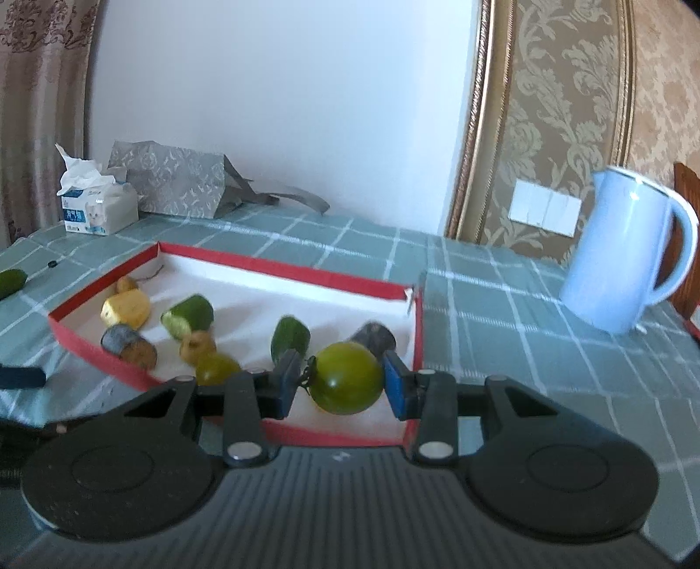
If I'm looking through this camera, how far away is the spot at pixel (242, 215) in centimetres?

58cm, roughly.

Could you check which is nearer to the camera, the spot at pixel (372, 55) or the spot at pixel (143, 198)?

The spot at pixel (143, 198) is closer to the camera.

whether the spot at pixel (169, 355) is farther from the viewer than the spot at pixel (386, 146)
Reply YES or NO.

NO

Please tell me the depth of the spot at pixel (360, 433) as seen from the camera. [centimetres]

I'd say 20cm.

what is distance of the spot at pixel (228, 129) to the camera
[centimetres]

That's 77cm.

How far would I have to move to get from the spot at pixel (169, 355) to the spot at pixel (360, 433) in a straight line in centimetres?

Just about 17cm.

